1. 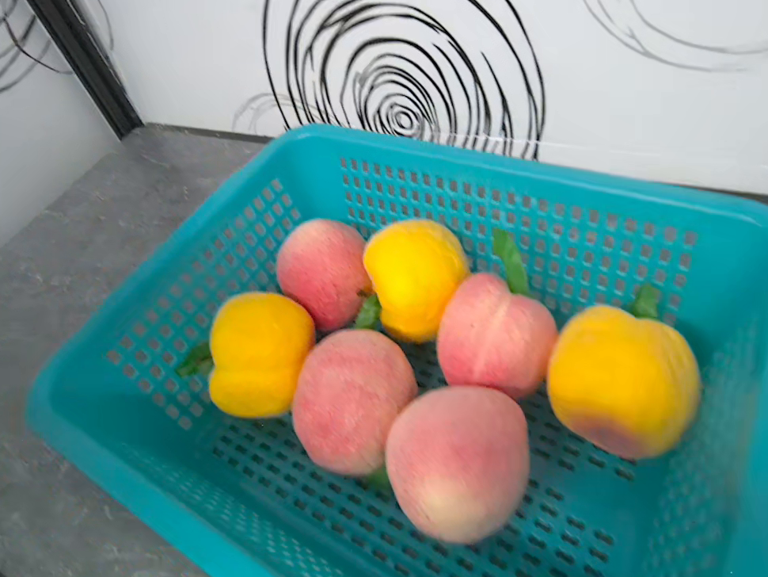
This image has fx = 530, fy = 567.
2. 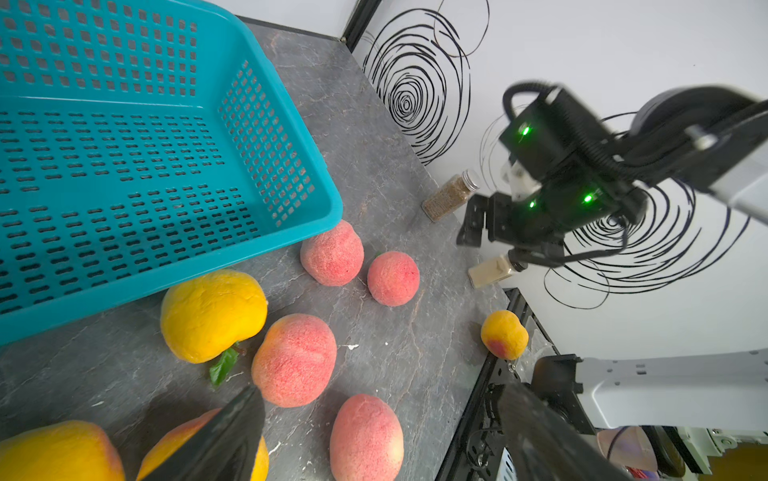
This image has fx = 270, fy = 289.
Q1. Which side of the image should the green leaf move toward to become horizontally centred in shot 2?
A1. right

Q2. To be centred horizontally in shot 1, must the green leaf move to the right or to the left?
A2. left

